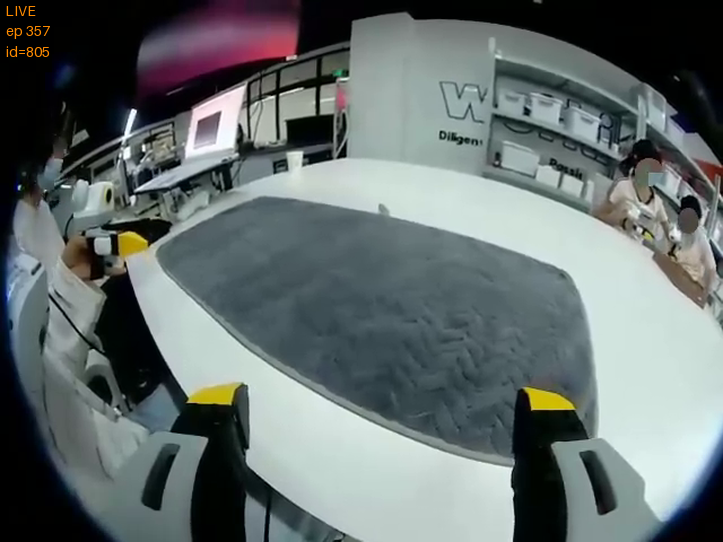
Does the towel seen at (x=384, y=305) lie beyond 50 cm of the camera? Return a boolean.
False
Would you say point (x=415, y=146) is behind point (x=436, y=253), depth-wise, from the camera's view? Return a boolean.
True
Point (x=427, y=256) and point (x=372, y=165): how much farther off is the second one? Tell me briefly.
It's 65.3 cm deeper.
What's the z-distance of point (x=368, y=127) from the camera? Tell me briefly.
Maybe 249.6 cm.
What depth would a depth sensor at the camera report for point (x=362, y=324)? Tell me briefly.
About 22.0 cm.
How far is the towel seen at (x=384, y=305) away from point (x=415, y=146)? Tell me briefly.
Looks like 280.3 cm.
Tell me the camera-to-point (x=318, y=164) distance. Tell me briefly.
Somewhere near 102.9 cm.
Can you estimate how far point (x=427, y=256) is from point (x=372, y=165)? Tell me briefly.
They're about 81.5 cm apart.
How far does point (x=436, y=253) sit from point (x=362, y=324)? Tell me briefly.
My estimate is 17.2 cm.
